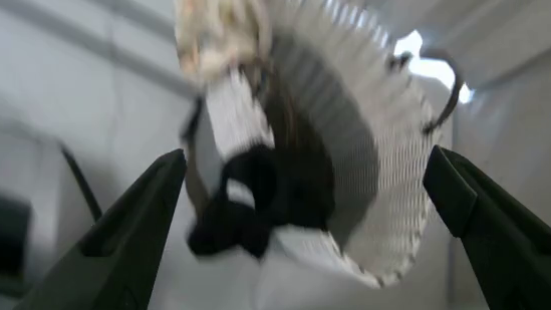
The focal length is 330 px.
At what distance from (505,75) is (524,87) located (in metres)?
0.081

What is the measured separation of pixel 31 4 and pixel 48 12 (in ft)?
0.134

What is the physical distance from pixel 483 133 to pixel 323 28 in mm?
839

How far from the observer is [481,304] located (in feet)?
3.019

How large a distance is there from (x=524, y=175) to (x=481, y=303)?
1.330ft

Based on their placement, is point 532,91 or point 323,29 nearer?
point 323,29

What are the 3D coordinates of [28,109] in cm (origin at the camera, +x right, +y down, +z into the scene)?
(-55.5, -10.2, 73.3)

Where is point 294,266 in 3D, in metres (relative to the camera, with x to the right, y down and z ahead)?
(0.050, 0.286, 0.826)

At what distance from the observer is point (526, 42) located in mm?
995

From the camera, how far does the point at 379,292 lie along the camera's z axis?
0.898 meters

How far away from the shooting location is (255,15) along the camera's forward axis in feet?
1.187

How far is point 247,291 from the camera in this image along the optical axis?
76.7cm

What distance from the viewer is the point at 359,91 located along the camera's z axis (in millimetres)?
653

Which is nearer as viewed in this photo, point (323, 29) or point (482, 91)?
point (323, 29)

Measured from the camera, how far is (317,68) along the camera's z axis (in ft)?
2.313

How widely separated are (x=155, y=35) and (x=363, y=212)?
0.735 m

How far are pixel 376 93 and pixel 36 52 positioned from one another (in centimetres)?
79.4

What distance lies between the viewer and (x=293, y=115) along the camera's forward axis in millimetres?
362

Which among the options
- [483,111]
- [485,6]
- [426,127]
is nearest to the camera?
[426,127]

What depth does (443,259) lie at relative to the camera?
1.009 meters

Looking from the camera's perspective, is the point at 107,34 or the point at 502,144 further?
the point at 502,144

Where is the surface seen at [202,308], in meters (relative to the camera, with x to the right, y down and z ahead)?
(-0.165, 0.346, 0.721)

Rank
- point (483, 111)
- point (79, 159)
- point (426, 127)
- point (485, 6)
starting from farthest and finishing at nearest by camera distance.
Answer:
point (483, 111), point (485, 6), point (79, 159), point (426, 127)
